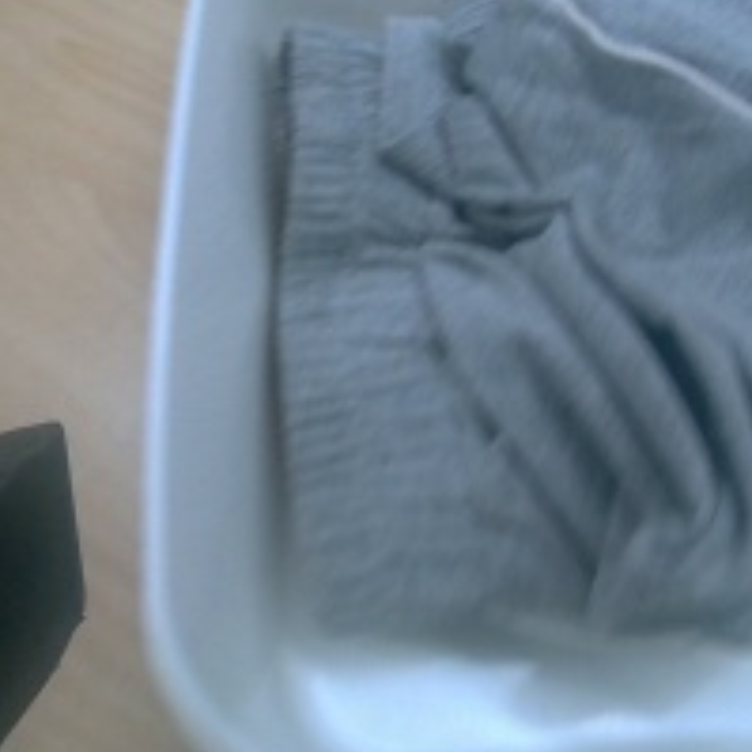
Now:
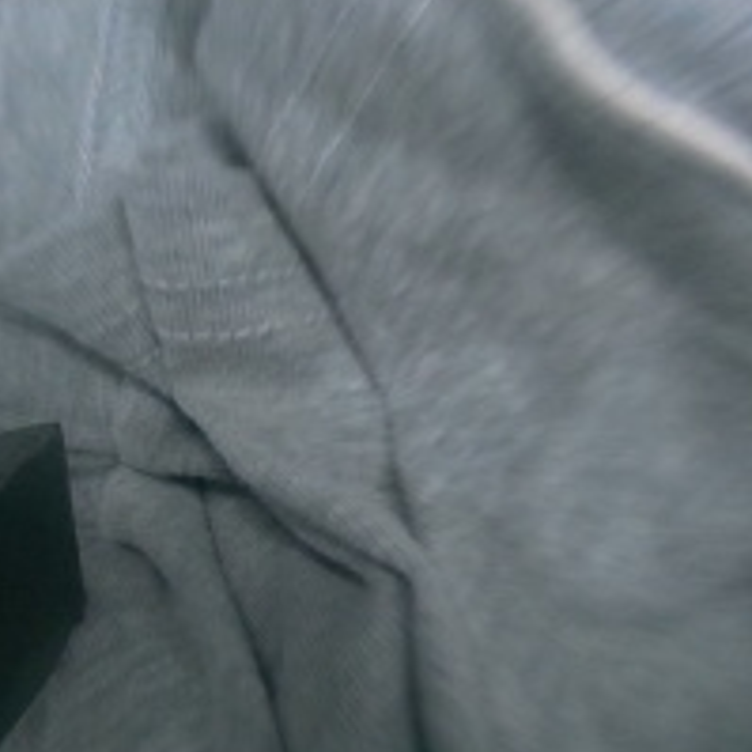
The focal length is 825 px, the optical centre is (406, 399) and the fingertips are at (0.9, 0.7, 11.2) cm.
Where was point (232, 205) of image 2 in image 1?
[482, 114]
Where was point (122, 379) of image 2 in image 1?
[433, 195]
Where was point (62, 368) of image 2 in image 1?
[410, 191]
